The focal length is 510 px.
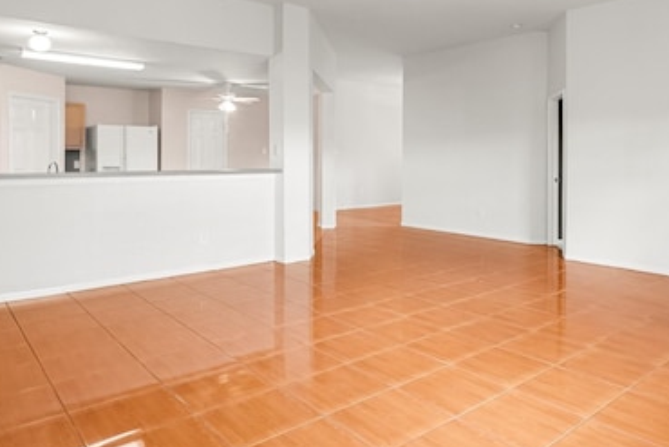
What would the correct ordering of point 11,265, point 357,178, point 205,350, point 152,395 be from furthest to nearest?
point 357,178 → point 11,265 → point 205,350 → point 152,395

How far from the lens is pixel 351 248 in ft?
23.7

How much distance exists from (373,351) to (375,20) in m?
4.74

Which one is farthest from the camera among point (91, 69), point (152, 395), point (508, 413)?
point (91, 69)

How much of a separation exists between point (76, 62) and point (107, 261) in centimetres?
329

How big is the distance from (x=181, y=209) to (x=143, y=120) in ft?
17.2

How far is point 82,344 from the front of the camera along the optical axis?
3.82m

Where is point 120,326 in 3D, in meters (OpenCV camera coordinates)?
(-1.53, 0.74, 4.17)

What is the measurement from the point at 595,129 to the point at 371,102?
278 inches

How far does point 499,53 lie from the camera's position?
23.8 feet

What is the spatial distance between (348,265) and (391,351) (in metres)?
2.79

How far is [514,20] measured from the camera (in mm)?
6241

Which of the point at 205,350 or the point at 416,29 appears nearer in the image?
the point at 205,350

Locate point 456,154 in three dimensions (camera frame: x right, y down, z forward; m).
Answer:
(2.04, -1.14, 8.10)

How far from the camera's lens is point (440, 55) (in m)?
8.27

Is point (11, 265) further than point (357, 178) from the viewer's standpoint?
No

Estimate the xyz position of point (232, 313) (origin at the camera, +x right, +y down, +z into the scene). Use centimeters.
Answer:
(-77, 70, 436)

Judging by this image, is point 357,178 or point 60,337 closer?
point 60,337

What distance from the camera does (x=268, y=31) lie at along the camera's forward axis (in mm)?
6141

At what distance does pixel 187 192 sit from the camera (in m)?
5.87

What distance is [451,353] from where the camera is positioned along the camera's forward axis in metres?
3.28

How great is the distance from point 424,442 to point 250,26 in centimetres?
514

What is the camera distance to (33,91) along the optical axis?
8.24m
